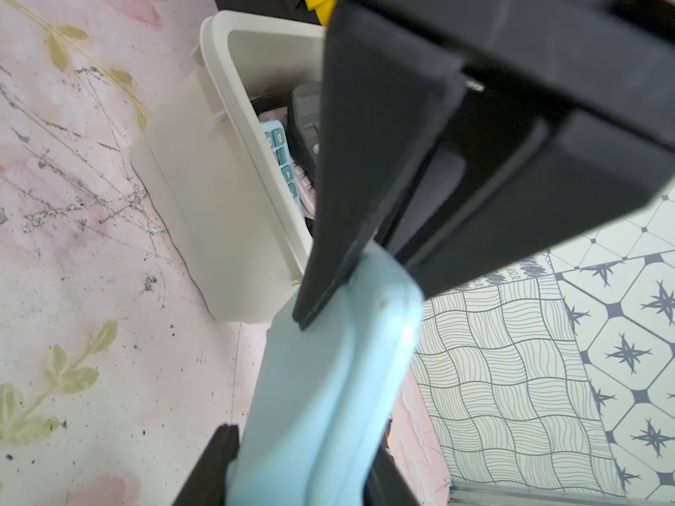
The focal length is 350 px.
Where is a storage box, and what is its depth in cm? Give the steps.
Position in the image: (221, 189)
Endpoints: (214, 317), (231, 11)
Apparent span = √((231 − 214)² + (317 − 11)²) = 306 px
True span ≈ 22.2 cm
Depth = focal length × true span / apparent span = 350 × 22.2 / 306 = 25.4 cm
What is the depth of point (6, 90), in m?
0.241
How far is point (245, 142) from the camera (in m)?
0.205
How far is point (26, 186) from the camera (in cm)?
23.6
